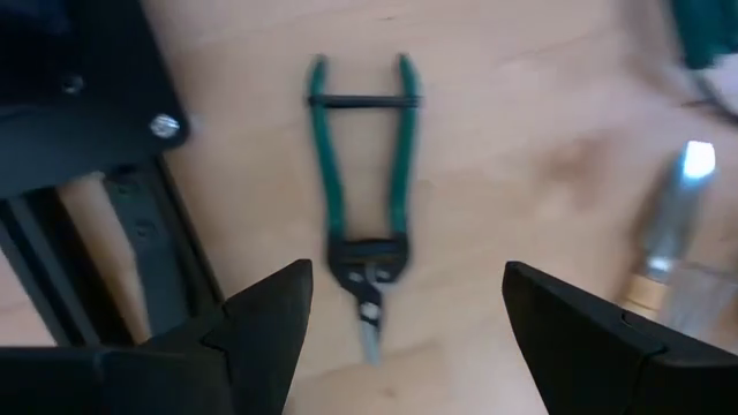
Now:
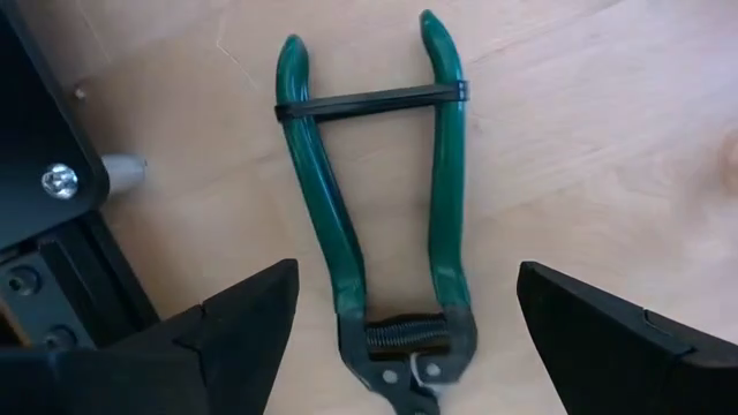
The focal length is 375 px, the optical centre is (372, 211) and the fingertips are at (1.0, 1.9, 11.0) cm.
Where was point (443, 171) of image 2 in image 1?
[402, 148]
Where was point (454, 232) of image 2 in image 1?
[404, 186]
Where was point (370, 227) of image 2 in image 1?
[349, 176]
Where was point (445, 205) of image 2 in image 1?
[401, 173]
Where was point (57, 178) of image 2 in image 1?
[161, 123]
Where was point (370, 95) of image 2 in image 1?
[363, 97]
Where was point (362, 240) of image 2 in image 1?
[344, 186]
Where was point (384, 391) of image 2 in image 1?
[350, 287]
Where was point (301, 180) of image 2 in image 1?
[315, 143]
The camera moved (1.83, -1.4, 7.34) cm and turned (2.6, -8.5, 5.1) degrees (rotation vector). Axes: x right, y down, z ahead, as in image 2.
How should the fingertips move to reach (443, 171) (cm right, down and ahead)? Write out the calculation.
Same point in image 1: (402, 148)
Lens distortion: small
Without the rotation = (402, 148) rotated by (-2.6, 8.5, -5.1) degrees = (453, 159)
Shift in y = 159 - 171 = -12 px
Pixels from centre = 159 - 211 = -52 px
Depth = (focal length * move down - pixels from centre * move ahead) / shift = (375 * (-1.4) - (-52) * 7.34) / (-12) = (-525 - (-381.68)) / (-12) = -143.32 / (-12) = 11.9 cm
Right of the camera = (x - centre x) * depth / focal length = (443 - 372) * 11.9 / 375 = 2.3 cm
Down from the camera = (y - centre y) * depth / focal length = (171 - 211) * 11.9 / 375 = -1.3 cm
Offset = (right, down, depth) - fingertips = (2.3, -1.3, 11.9) - (1.0, 1.9, 11.0) = (1.3, -3.2, 0.9) cm
Between the fingers? no
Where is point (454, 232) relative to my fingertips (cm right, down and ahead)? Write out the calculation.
Same point in image 1: (404, 186)
Lens distortion: small
Without the rotation = (404, 186) rotated by (-2.6, 8.5, -5.1) degrees = (459, 197)
Shift in y = 197 - 232 = -35 px
Pixels from centre = 197 - 211 = -14 px
Depth = (focal length * move down - pixels from centre * move ahead) / shift = (375 * (-1.4) - (-14) * 7.34) / (-35) = (-525 - (-102.76)) / (-35) = -422.24 / (-35) = 12.1 cm
Right of the camera = (x - centre x) * depth / focal length = (454 - 372) * 12.1 / 375 = 2.6 cm
Down from the camera = (y - centre y) * depth / focal length = (232 - 211) * 12.1 / 375 = 0.7 cm
Offset = (right, down, depth) - fingertips = (2.6, 0.7, 12.1) - (1.0, 1.9, 11.0) = (1.6, -1.2, 1.1) cm
Between the fingers? no
